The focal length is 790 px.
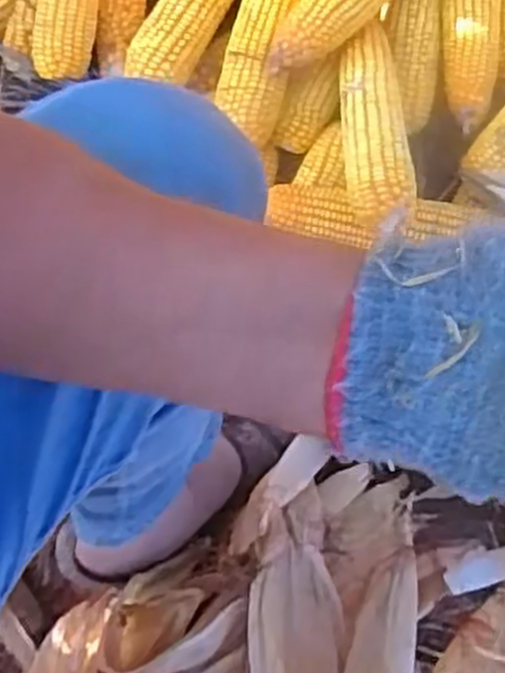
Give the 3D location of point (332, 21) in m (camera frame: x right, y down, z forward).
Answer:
(0.066, -0.269, 0.645)

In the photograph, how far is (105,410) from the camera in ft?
1.287

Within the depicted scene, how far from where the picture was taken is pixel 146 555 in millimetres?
690

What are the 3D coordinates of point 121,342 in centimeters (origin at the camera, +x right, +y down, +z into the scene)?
(-4.5, 0.1, 28.9)

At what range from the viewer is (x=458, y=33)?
692 millimetres

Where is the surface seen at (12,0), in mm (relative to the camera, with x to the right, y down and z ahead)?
(-229, -320, 745)

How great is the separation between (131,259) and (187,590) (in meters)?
0.441

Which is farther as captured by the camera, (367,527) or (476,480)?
(367,527)

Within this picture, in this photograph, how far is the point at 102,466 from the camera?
425mm

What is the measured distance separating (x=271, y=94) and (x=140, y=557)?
39.4 centimetres

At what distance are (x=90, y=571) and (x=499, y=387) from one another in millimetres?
504

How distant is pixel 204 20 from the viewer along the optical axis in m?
0.691

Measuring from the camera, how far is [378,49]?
66.7cm

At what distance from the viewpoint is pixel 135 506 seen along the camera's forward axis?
23.23 inches

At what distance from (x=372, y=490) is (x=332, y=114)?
338 mm

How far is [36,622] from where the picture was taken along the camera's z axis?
0.733 m

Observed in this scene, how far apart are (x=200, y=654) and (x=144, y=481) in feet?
0.476

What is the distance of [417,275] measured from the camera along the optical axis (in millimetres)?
253

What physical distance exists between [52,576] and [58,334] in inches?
20.04
